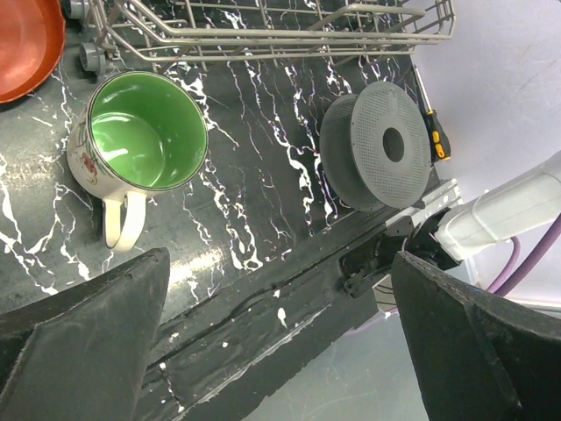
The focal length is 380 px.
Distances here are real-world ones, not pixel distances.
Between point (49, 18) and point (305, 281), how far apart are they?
42.7cm

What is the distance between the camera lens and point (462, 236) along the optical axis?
480mm

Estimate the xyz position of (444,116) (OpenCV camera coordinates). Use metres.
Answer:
(0.335, -0.191, 0.764)

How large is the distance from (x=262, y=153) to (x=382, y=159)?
0.186 metres

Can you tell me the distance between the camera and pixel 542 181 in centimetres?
38.1

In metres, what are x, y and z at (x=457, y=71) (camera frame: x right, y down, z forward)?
(0.336, -0.264, 0.713)

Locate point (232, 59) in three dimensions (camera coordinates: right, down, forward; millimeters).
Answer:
(-61, -193, 485)

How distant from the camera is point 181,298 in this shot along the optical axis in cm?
43.1

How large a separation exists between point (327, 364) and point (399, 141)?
1.187 ft

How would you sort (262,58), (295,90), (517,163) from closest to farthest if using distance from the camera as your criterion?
(262,58)
(295,90)
(517,163)

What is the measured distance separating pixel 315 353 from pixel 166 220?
28.5 centimetres

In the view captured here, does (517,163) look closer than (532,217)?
No

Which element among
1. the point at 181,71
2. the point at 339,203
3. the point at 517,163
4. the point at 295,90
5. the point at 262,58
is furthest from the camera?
the point at 517,163

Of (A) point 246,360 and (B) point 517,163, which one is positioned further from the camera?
(B) point 517,163

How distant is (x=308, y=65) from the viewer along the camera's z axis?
0.584 m

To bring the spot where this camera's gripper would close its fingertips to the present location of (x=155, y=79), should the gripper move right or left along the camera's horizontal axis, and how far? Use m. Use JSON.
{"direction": "left", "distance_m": 0.106}

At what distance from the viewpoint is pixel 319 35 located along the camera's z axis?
0.380m

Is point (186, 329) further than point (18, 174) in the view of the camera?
Yes

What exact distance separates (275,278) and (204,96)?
0.831ft

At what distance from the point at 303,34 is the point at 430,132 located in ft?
1.599

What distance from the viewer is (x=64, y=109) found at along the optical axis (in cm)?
37.7

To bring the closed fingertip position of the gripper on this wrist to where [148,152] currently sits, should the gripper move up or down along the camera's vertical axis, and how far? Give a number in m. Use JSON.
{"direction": "up", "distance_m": 0.082}

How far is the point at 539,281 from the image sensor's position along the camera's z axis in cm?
74.9

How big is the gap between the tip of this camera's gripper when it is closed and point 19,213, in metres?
0.310

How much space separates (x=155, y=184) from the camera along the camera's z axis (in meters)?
0.409

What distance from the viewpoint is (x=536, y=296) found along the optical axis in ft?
2.507

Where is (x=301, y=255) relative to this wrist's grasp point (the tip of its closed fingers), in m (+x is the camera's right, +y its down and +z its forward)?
(0.032, 0.046, 0.398)
